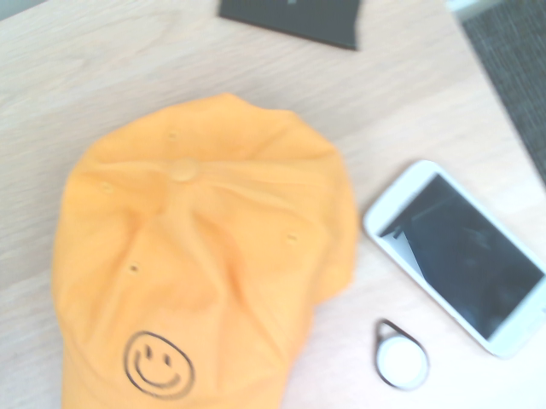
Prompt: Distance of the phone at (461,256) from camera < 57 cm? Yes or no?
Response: Yes.

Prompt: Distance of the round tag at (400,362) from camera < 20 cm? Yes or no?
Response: No.

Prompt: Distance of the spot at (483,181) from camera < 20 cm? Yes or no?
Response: No.

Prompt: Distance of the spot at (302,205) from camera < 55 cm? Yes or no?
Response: Yes.

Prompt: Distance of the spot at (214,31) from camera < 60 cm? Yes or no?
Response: Yes.

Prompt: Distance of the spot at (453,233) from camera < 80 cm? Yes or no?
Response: Yes.

